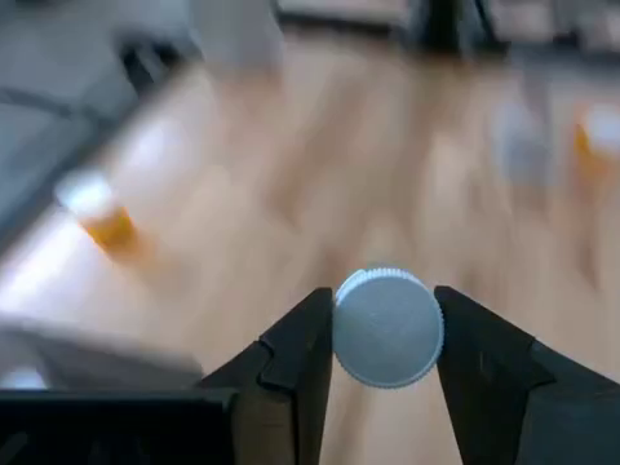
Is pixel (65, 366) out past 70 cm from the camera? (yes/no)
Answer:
No
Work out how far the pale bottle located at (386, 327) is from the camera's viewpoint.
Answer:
The camera is 9.0 cm from the pale bottle located at (386, 327).
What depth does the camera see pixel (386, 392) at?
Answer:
Estimated at 34.0 cm.
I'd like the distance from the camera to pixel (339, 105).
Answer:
It's about 56.7 cm away.
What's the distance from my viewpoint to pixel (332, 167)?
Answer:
49.7 cm or so.
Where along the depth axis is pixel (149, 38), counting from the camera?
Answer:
The depth is 64.8 cm.
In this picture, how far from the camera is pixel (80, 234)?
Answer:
The depth is 46.7 cm.
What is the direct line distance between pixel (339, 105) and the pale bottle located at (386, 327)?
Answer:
Roughly 51.6 cm.
